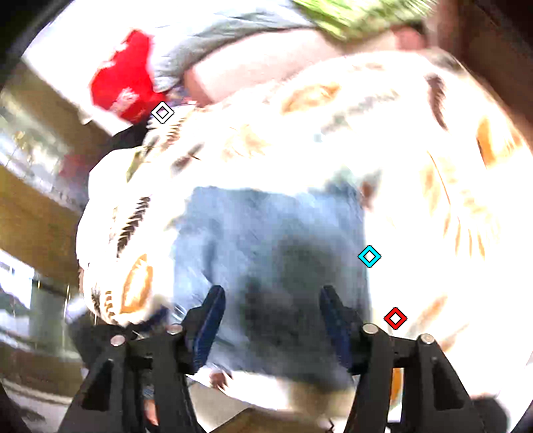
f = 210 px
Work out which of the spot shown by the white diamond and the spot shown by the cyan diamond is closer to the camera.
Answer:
For the spot shown by the white diamond versus the spot shown by the cyan diamond, closer to the camera is the spot shown by the cyan diamond.
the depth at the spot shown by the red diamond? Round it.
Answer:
Looking through the camera, the spot shown by the red diamond is about 15cm away.
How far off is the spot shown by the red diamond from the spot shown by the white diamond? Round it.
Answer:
distance from the spot shown by the white diamond to the spot shown by the red diamond is roughly 89cm
